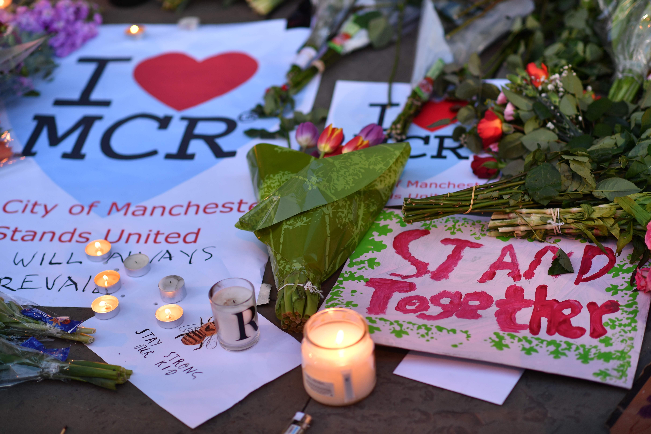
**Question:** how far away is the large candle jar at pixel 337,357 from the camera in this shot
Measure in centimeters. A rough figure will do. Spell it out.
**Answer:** ninety-five centimetres

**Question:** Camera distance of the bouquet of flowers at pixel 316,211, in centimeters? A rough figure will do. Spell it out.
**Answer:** one hundred fourteen centimetres

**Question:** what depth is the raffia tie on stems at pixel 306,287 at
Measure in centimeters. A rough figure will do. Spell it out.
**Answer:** one hundred nine centimetres

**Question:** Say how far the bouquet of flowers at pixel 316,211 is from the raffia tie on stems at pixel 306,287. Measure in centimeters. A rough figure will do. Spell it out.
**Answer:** twelve centimetres

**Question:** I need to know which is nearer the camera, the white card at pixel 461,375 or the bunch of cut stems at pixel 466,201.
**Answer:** the white card

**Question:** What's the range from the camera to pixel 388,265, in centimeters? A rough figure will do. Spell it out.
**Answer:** one hundred sixteen centimetres

